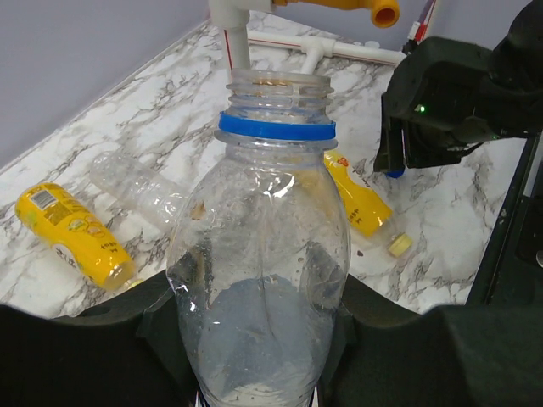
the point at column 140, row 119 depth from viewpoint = 0.613 m
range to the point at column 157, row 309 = 0.074 m
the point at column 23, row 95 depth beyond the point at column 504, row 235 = 0.091 m
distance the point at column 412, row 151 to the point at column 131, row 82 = 0.567 m
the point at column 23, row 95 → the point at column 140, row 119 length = 0.184 m
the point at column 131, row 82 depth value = 0.675 m
